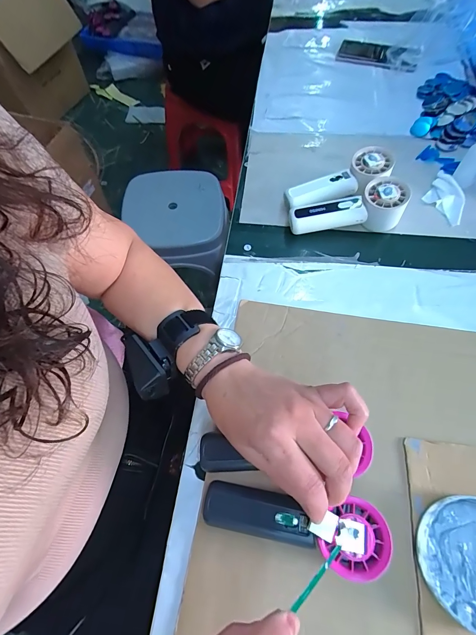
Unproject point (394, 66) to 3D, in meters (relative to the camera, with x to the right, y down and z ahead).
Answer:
(0.305, -0.487, 0.615)

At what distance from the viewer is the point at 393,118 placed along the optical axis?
0.576 metres

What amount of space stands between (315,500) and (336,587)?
0.485ft

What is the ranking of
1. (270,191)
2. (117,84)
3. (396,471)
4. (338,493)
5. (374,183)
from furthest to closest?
(117,84)
(270,191)
(374,183)
(396,471)
(338,493)

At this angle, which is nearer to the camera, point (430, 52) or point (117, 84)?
point (430, 52)

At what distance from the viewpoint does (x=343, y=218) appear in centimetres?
44.4

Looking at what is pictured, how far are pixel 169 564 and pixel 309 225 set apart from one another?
1.397 feet

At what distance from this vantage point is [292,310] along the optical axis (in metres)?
0.407

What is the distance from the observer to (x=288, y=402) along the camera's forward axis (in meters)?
0.247

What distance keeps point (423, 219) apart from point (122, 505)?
56.3 cm

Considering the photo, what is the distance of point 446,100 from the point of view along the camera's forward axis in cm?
57.5

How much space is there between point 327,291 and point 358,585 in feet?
1.020

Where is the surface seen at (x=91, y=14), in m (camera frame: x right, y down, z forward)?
(-0.915, -1.890, 1.978)

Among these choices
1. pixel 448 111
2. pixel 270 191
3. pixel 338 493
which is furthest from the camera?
pixel 448 111

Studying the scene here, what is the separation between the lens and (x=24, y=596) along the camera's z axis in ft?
0.834

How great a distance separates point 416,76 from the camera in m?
0.609

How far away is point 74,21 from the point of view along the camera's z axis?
4.710 feet

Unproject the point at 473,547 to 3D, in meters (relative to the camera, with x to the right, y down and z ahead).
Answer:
(0.212, 0.207, 0.286)

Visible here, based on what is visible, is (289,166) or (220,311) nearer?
(220,311)

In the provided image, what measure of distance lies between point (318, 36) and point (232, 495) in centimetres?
92.4

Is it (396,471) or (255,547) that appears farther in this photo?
(396,471)

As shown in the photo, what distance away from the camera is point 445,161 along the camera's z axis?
0.517m

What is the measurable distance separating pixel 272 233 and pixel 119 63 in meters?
2.107
